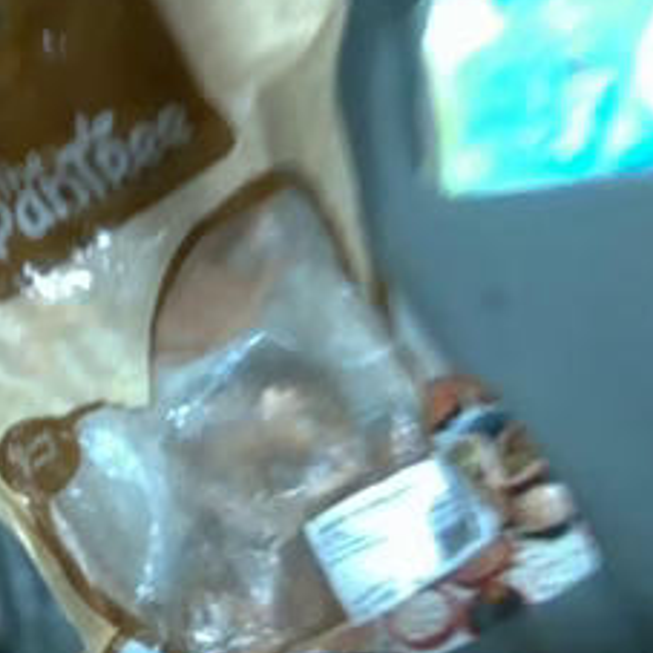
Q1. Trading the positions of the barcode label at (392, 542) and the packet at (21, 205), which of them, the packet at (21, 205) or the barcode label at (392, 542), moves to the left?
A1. the barcode label

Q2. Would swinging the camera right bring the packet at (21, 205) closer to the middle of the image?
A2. no

